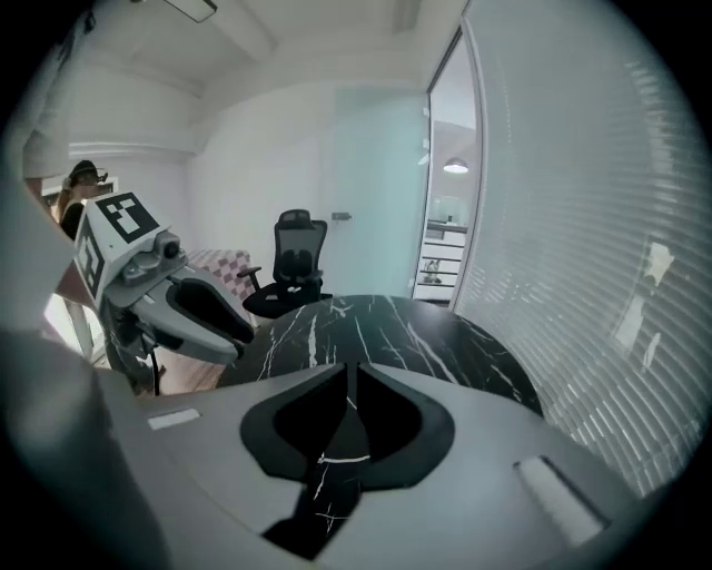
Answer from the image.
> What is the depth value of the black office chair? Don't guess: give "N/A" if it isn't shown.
1.50 meters
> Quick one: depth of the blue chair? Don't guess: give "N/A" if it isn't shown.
N/A
